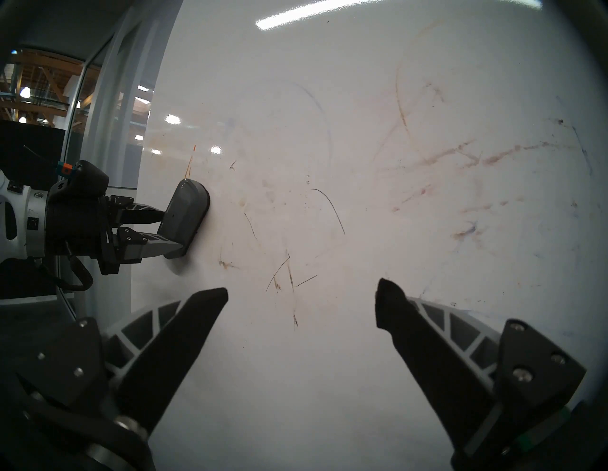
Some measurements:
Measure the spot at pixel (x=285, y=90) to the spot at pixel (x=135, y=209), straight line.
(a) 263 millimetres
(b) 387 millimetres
(a) 263 millimetres
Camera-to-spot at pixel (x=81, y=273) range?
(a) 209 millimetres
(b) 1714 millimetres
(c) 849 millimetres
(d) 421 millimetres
(a) 209 millimetres
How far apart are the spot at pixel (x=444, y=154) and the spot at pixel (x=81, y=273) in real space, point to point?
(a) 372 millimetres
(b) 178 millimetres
(a) 372 millimetres
